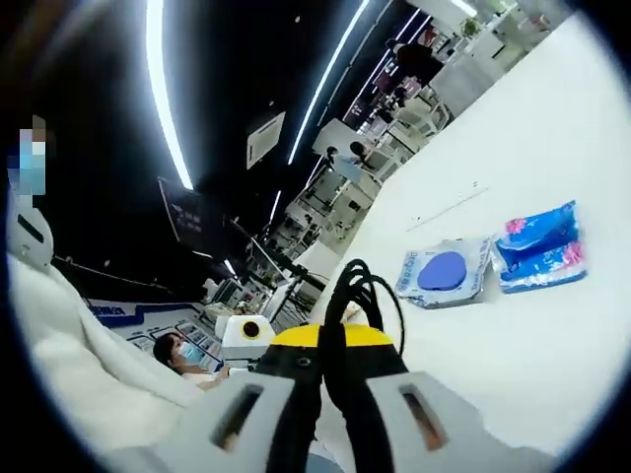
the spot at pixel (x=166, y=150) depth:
68.0 in
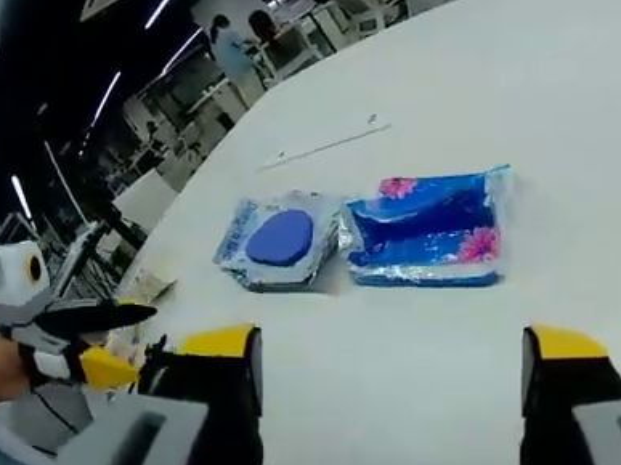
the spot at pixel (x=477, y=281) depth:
7.9 in
